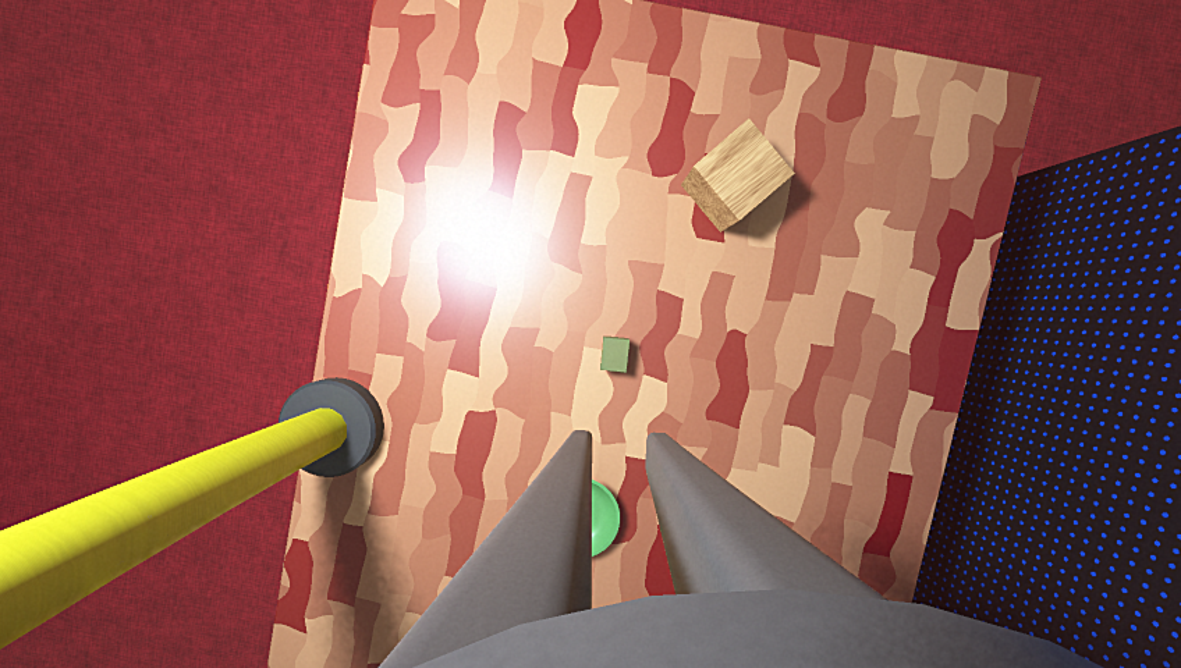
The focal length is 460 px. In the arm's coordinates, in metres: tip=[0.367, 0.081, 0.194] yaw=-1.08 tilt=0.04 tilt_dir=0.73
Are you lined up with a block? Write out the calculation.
Block: pixel (614, 354)
Where the gripper would land: (605, 361)
Offset right in the image ~ 0.009 m
Offset up in the image ~ 0.006 m
Image right, in the arm's axes = (cos(yaw), sin(yaw)) = (cos(-1.08), sin(-1.08)) = (0.471, -0.882)
Image up, in the arm's axes = (-sin(yaw), cos(yaw)) = (0.882, 0.471)
Move = offset right * image right + offset up * image up = 0.009 * (0.471, -0.882) + 0.006 * (0.882, 0.471) = (0.010, -0.005) m
New position = tip + move = (0.367, 0.081) + (0.010, -0.005) = (0.377, 0.076) m
Distance to move = sqrt(0.010**2 + (-0.005)**2) = 0.011 m
Lined up (within 0.02 m)? 0.011 < 0.02, so yes
